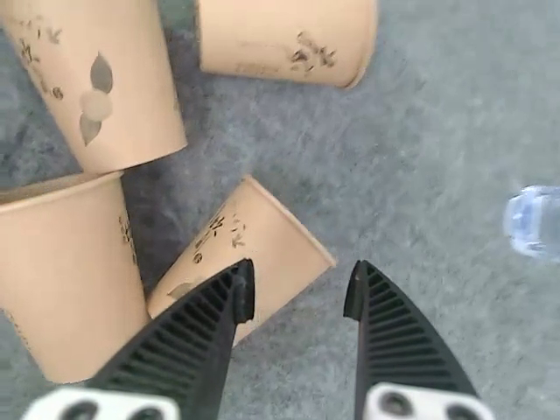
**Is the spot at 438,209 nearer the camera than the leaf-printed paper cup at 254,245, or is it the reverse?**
the leaf-printed paper cup at 254,245

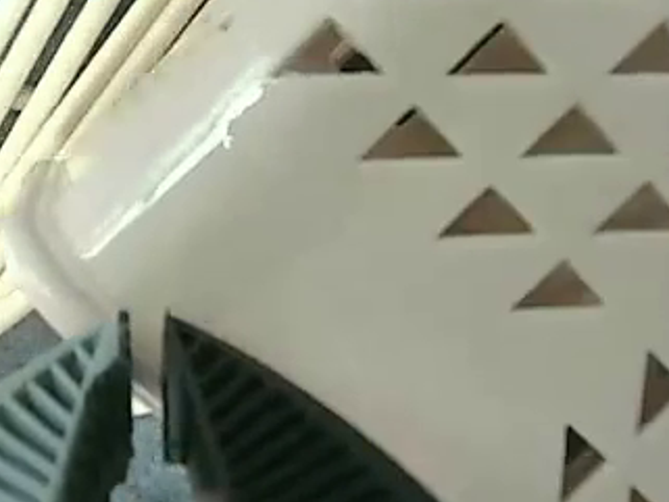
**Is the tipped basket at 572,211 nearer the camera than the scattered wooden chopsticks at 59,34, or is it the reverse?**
the tipped basket

